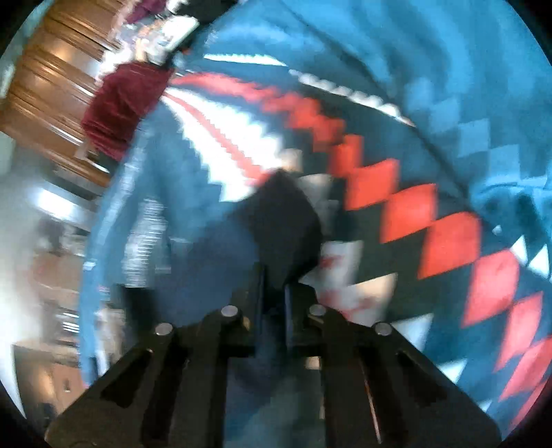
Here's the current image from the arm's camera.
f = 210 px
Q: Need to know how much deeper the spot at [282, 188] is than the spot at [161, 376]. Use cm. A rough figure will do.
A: 8 centimetres
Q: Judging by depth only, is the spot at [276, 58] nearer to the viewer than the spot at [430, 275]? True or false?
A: false
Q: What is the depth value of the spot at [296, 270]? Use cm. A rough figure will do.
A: 10 centimetres
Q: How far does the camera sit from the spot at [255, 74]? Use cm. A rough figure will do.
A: 17 centimetres
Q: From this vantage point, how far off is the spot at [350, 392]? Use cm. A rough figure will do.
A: 4 centimetres
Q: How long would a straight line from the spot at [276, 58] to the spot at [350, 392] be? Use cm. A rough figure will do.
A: 22 centimetres
